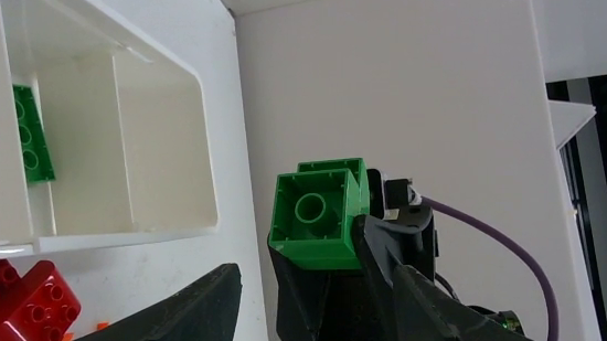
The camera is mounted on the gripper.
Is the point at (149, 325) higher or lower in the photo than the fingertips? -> Lower
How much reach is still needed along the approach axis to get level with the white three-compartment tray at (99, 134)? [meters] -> 0.154m
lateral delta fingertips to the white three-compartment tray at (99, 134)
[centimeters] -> Left: 15.8cm
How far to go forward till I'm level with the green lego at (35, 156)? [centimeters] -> 13.1cm
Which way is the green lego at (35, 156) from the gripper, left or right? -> Left
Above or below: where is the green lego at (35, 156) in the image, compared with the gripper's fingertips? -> Above
